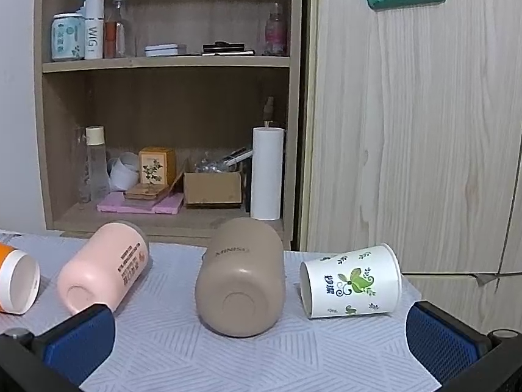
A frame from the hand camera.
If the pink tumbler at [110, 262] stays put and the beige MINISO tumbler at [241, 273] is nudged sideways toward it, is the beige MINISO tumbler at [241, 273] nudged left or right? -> Left
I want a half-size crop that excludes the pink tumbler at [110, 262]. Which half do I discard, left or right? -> Left
